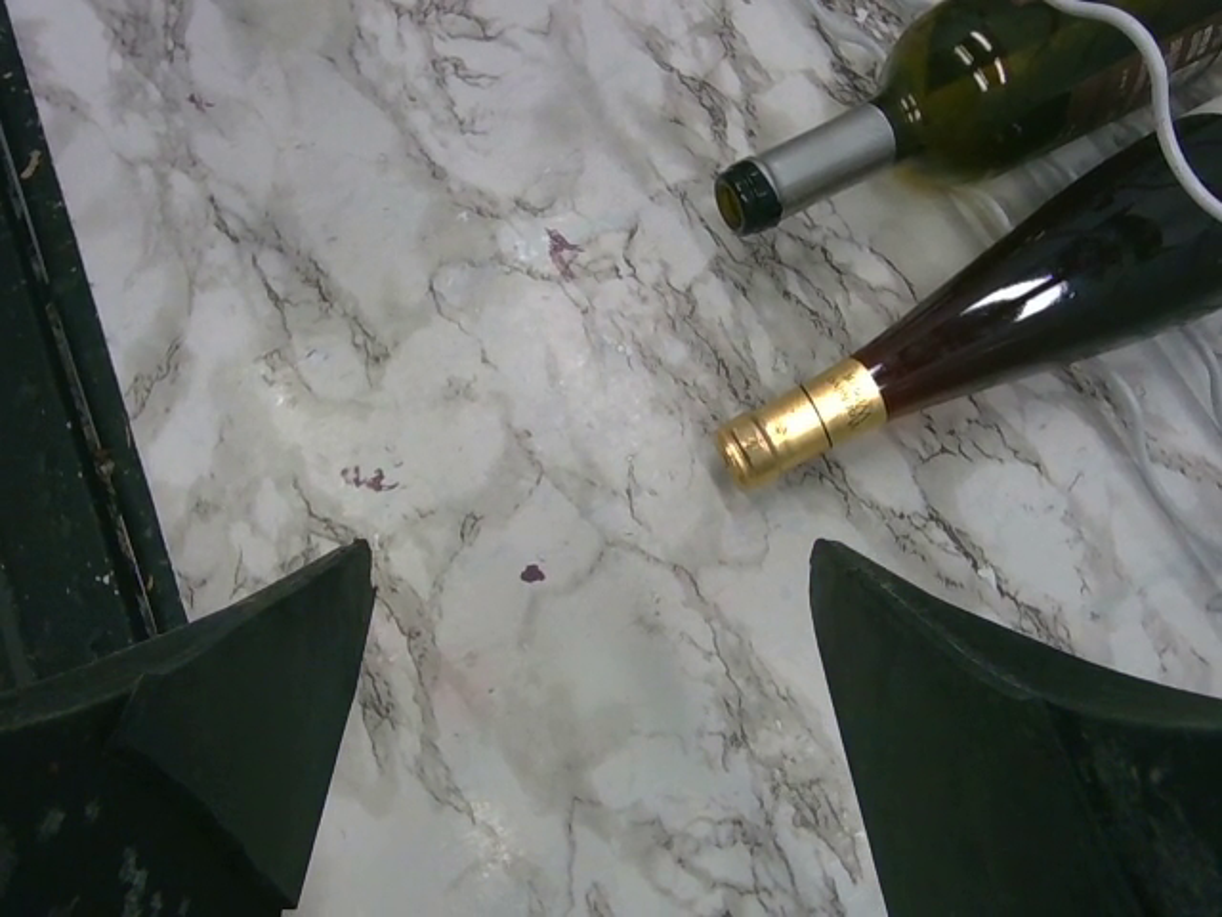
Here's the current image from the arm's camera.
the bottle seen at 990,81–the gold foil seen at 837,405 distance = 14 centimeters.
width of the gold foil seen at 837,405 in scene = 3 centimeters.
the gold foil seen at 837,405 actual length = 6 centimeters.
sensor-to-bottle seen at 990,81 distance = 29 centimeters.
